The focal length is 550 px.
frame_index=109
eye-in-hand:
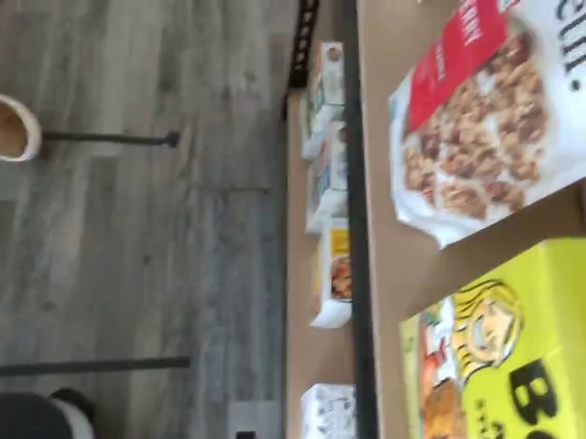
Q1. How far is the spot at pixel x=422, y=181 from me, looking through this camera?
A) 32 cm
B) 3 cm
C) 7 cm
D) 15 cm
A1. A)

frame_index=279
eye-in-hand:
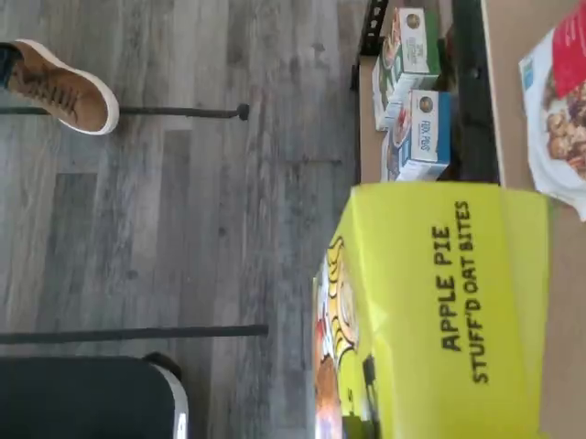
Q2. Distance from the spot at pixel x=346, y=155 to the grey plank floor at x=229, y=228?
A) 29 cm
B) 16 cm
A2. A)

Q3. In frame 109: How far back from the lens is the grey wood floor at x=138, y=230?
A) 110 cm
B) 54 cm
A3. A)

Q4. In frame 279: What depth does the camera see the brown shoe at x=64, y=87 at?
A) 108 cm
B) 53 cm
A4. A)

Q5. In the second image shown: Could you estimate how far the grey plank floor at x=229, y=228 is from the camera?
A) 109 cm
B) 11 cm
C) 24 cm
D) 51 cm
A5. A)

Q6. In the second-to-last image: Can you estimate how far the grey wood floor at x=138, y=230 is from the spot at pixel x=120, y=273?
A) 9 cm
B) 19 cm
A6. A)

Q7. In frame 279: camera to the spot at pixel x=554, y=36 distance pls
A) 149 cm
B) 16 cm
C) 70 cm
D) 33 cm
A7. D)

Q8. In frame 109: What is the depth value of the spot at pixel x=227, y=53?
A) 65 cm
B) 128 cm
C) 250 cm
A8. B)

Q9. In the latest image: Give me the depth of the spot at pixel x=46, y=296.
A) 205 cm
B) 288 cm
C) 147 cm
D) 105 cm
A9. D)

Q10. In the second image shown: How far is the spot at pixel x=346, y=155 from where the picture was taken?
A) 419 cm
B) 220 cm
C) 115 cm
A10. C)

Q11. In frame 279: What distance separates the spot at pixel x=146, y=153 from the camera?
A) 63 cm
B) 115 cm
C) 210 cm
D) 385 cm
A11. B)

